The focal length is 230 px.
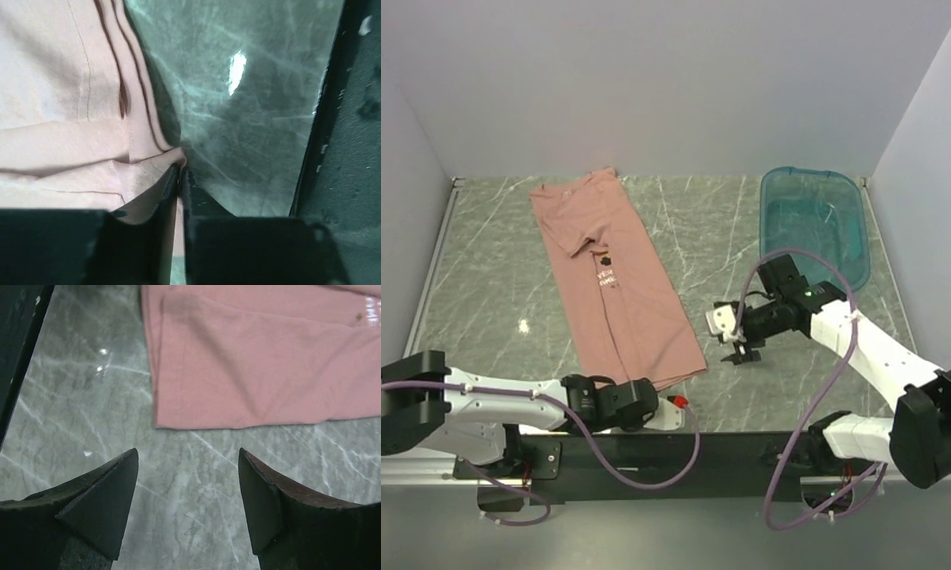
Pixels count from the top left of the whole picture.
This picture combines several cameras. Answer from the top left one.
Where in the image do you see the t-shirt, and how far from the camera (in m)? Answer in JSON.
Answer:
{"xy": [60, 89], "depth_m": 0.140}

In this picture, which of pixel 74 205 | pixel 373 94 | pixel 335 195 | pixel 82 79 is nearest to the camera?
pixel 373 94

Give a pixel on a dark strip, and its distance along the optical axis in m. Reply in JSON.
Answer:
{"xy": [319, 129], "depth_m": 0.108}

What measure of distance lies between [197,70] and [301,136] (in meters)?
0.06

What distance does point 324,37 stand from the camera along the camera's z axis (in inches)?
3.65

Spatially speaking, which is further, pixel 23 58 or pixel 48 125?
pixel 48 125

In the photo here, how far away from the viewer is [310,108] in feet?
0.35

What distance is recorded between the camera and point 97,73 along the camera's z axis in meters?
0.14

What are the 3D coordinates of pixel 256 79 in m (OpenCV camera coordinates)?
(0.032, -0.031, 0.111)

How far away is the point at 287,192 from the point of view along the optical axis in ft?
0.42

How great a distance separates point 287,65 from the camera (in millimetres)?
102

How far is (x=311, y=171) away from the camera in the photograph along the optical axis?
0.386ft

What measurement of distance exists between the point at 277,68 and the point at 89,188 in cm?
17.5

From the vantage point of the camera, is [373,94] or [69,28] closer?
[373,94]

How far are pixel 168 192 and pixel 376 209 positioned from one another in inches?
3.93

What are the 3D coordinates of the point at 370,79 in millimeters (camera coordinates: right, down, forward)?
(72, -25, 91)

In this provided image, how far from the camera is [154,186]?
107 millimetres

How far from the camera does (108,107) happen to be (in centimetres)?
13.4
